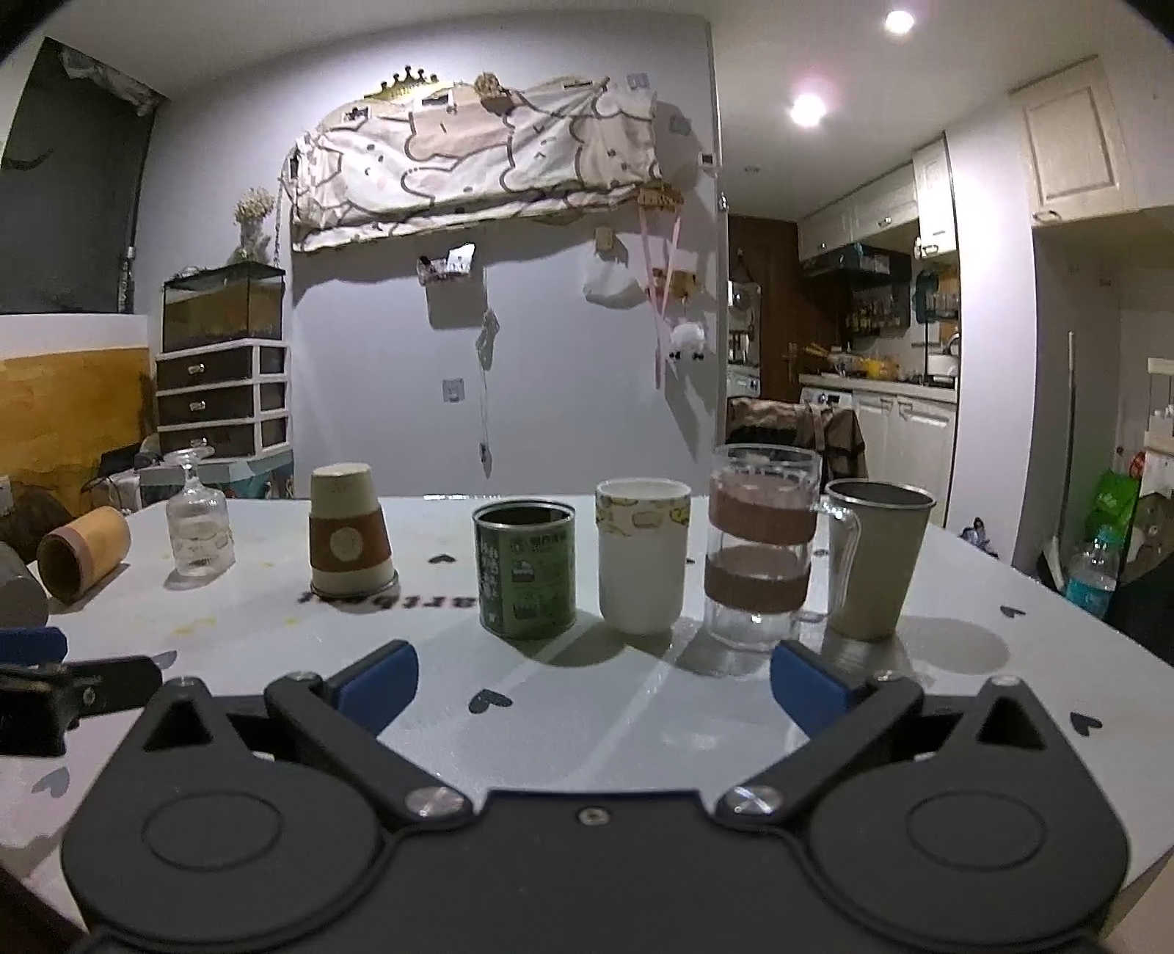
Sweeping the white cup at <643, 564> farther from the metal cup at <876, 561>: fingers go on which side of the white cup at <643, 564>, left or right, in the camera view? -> Right
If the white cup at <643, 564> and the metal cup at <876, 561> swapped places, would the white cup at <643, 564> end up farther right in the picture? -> Yes
